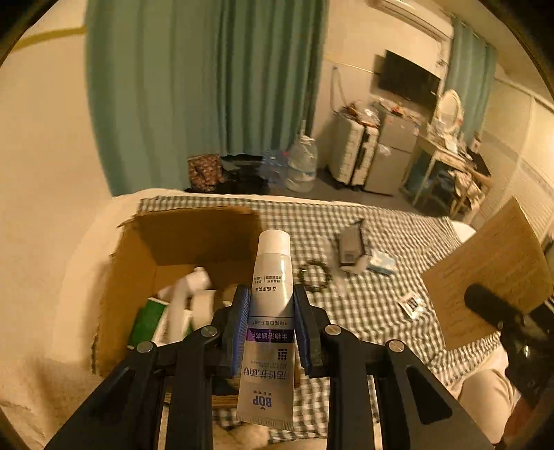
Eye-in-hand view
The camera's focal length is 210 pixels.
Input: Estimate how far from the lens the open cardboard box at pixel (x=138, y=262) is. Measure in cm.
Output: 31.5cm
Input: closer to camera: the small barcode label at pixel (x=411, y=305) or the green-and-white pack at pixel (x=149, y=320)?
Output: The green-and-white pack
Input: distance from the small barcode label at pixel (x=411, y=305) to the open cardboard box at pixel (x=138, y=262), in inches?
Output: 21.9in
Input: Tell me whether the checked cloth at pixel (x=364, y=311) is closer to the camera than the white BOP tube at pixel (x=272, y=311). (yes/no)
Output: No
